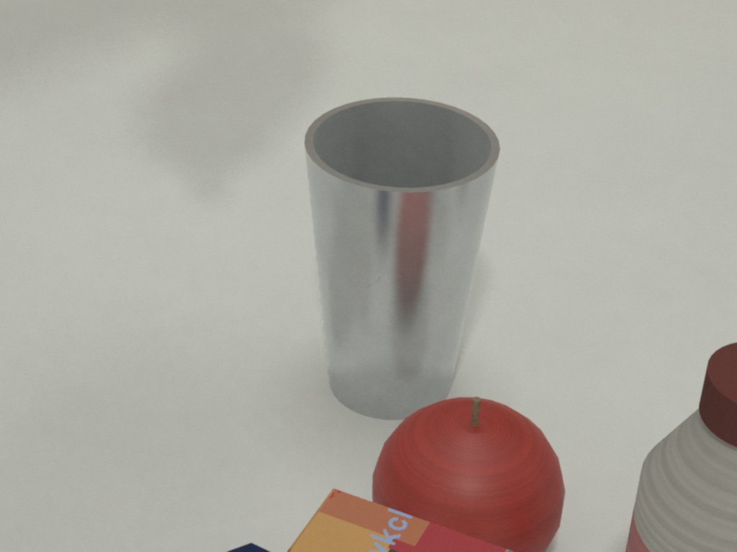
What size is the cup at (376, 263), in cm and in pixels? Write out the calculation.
Real size ≈ 12.0 cm
Edges: (347, 407), (411, 98)
Apparent size = √((411 − 347)² + (407 − 98)²) = 316 px
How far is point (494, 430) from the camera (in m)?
0.45
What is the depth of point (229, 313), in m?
0.59
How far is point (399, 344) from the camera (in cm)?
51.3
